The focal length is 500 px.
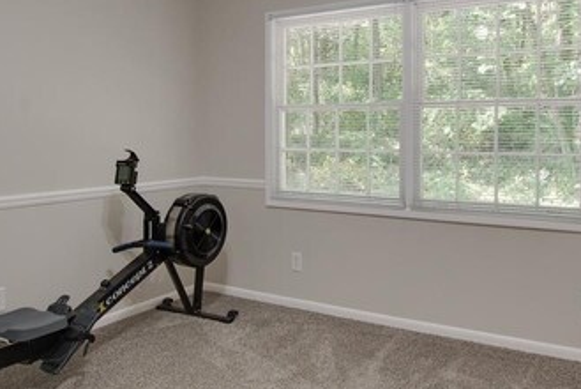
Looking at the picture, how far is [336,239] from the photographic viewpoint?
3.50 meters

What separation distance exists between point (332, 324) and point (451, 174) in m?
1.25

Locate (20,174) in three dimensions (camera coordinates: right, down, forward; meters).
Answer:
(-1.51, -0.14, 3.10)

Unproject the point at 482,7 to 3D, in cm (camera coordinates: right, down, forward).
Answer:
(117, -113, 278)

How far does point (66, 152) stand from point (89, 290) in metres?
0.89

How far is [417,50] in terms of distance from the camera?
305cm

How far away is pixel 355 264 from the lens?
3425 millimetres

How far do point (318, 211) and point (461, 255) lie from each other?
105 centimetres

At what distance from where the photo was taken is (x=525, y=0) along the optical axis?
263cm

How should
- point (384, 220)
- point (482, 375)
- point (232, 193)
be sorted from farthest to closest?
point (232, 193) → point (384, 220) → point (482, 375)

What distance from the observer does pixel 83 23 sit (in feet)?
10.8

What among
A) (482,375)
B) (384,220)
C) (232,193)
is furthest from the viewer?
(232,193)

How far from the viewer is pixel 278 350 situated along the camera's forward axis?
3.03 meters

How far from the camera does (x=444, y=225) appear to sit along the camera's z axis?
3031mm

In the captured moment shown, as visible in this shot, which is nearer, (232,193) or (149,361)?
(149,361)

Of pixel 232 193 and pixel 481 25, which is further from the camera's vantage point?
pixel 232 193

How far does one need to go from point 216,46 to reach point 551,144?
2601 mm

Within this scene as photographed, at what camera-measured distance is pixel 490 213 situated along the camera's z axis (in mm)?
2888

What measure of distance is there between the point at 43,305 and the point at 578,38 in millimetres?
3450

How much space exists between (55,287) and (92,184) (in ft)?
2.12

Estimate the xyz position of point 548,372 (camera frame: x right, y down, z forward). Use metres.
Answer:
(1.36, 0.92, 2.56)

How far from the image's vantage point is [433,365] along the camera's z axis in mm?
2737

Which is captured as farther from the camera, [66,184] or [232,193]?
[232,193]
